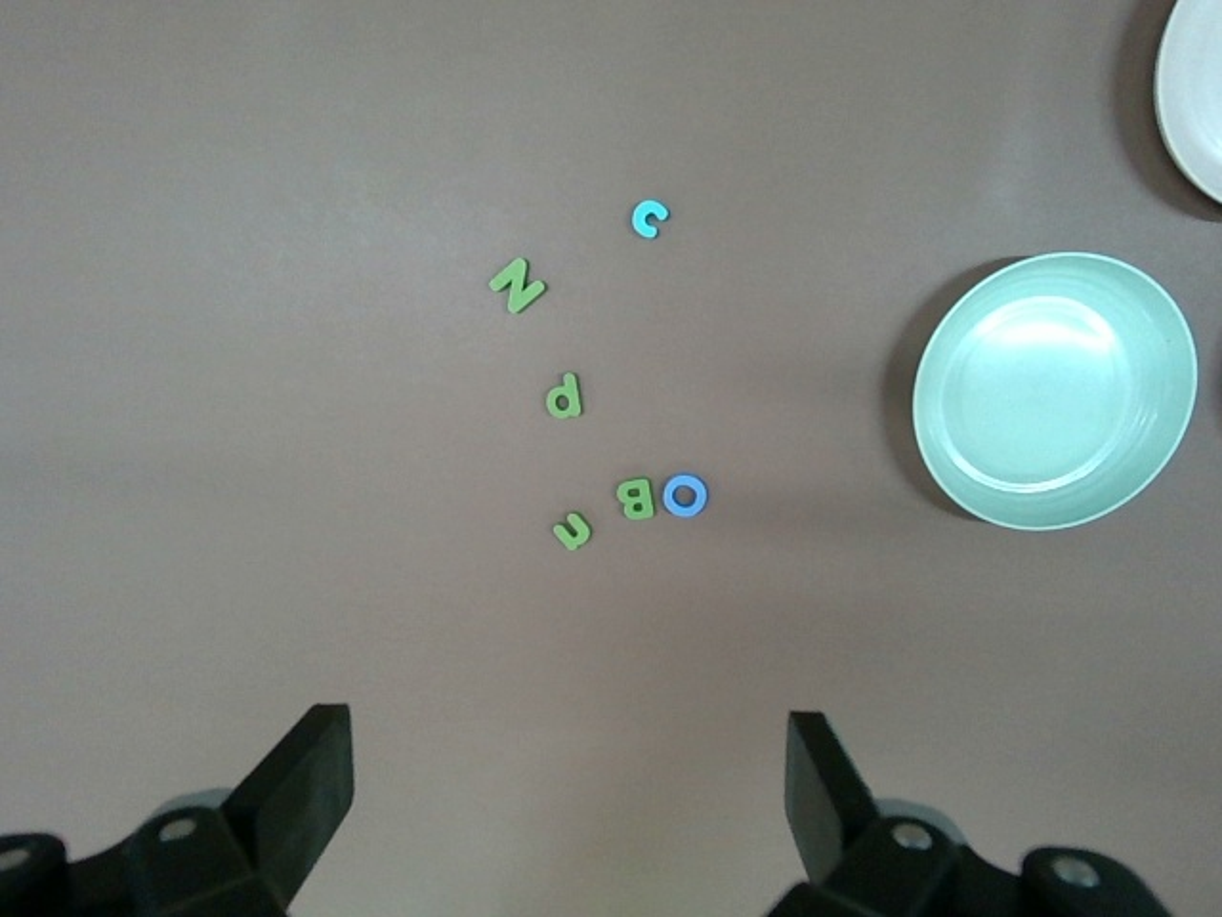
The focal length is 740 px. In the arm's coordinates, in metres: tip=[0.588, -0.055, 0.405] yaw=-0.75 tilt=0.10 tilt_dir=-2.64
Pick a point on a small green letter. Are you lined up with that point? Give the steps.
Small green letter: pixel (634, 491)
Spot straight below the gripper: (620, 450)
Error right in the picture: about 0.010 m
Error up in the picture: about -0.031 m
Picture right, in the arm's axes = (cos(yaw), sin(yaw)) = (cos(-0.75), sin(-0.75)) = (0.732, -0.682)
Picture up, in the arm's axes = (-sin(yaw), cos(yaw)) = (0.682, 0.732)
Move = error right * picture right + error up * picture up = 0.010 * (0.732, -0.682) + (-0.031) * (0.682, 0.732) = (-0.014, -0.030) m
New position = tip + move = (0.588, -0.055) + (-0.014, -0.030) = (0.574, -0.085) m
Distance to move = sqrt((-0.014)^2 + (-0.030)^2) = 0.033 m
Lined up (within 0.02 m)? 0.033 >= 0.02, so no
